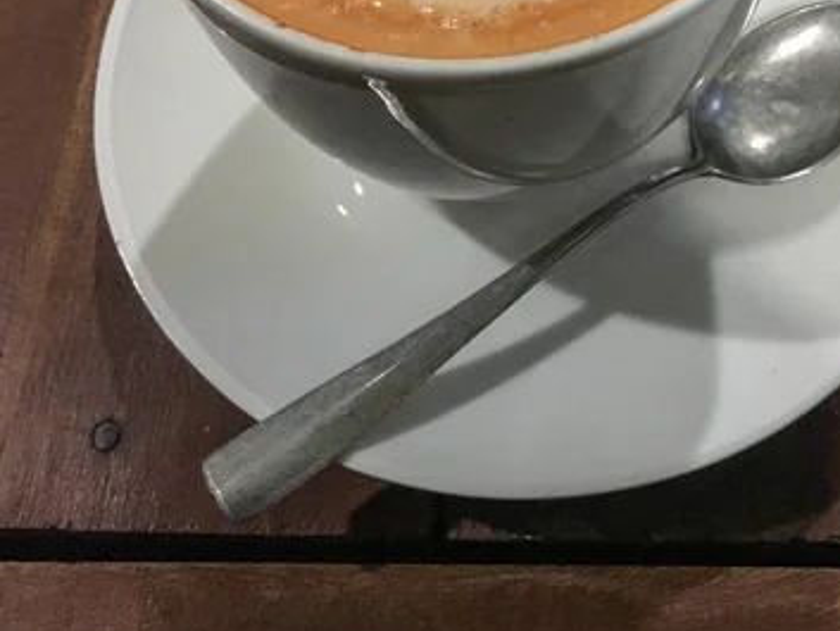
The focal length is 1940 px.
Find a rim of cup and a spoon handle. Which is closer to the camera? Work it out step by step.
Rim of cup: at (491, 63), depth ≈ 27.8 cm
Spoon handle: at (389, 375), depth ≈ 30.6 cm
Comparison: 27.8 < 30.6
Closer to the camera: rim of cup
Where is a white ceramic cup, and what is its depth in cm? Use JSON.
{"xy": [598, 70], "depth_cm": 28.6}
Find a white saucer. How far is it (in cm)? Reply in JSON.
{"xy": [581, 336], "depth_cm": 32.2}
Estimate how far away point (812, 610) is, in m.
0.314
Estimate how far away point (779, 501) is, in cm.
32.4
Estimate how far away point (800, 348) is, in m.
0.316
